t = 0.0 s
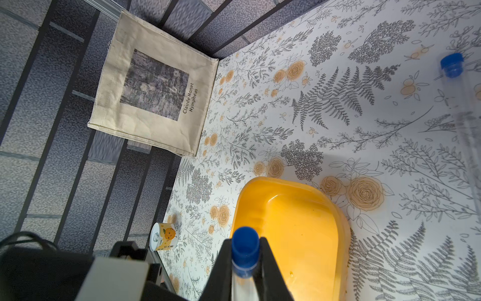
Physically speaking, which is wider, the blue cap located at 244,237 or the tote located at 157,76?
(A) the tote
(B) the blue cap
(A)
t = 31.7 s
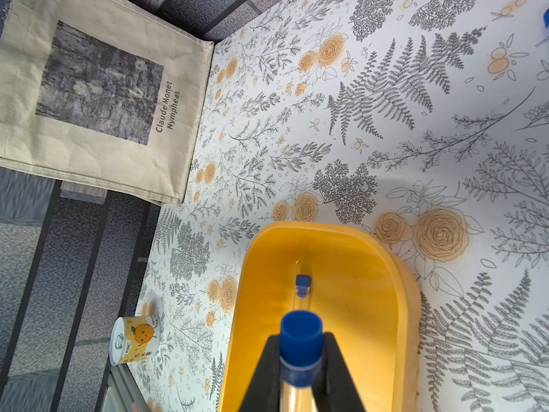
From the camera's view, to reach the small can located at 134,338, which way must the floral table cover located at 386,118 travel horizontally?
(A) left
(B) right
(A)
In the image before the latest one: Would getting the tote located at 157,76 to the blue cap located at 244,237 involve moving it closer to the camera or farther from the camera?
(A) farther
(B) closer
(B)
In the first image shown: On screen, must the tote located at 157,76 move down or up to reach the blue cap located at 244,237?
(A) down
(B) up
(A)
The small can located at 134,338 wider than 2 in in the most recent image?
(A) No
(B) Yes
(B)
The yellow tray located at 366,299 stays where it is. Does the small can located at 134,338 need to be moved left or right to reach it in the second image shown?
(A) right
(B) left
(A)
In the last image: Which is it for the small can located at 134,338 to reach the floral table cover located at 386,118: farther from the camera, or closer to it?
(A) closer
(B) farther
(A)
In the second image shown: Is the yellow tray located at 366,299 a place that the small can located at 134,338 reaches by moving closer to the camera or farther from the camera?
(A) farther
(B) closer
(B)
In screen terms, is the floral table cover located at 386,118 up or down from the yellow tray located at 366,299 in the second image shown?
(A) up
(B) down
(A)
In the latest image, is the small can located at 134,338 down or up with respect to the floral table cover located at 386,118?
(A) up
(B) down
(B)
